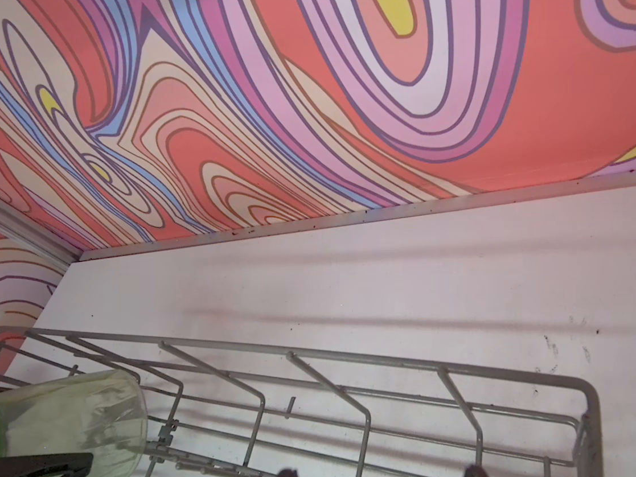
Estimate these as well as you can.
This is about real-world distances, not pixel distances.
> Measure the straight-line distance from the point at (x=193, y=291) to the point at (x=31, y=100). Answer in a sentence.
My estimate is 29.1 centimetres.
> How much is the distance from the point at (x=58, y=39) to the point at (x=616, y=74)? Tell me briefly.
About 55.3 centimetres apart.
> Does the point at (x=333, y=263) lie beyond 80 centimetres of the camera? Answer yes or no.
No.
